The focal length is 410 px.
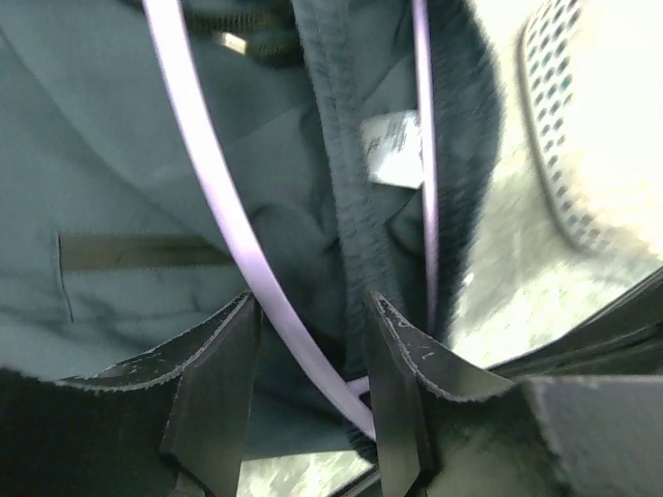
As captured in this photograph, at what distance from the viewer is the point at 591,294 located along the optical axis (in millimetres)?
314

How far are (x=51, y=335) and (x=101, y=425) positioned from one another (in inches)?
5.42

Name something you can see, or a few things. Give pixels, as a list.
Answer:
- lavender hanger (207, 176)

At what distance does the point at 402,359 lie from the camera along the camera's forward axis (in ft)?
0.281

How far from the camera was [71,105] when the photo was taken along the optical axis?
0.501 feet

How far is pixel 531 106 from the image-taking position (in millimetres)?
289

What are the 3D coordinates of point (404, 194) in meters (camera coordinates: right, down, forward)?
(0.039, -0.030, 0.212)

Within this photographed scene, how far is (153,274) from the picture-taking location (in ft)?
0.579

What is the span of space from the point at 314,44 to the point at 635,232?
0.743 feet

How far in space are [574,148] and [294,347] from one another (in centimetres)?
23.2

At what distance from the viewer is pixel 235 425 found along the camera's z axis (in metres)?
0.108

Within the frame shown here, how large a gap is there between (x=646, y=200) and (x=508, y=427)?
0.828 feet

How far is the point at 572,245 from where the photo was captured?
31.0 centimetres

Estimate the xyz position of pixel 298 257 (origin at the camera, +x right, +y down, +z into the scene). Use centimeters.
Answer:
(-1.5, 0.3, 18.9)

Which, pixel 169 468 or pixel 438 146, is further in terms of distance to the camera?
pixel 438 146

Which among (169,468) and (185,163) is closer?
(169,468)

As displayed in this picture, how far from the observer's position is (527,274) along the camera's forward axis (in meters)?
0.289

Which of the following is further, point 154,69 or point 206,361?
point 154,69
